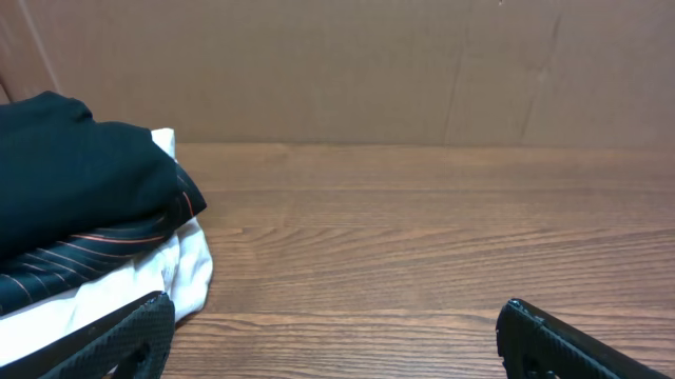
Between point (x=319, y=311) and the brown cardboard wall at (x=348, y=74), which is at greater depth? The brown cardboard wall at (x=348, y=74).
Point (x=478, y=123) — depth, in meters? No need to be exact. 0.61 m.
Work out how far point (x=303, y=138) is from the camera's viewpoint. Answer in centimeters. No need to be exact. 62 cm.
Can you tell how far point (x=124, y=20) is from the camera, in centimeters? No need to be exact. 51 cm.
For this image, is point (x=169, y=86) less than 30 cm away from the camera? Nope.
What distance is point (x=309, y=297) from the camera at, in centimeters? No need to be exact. 31 cm.
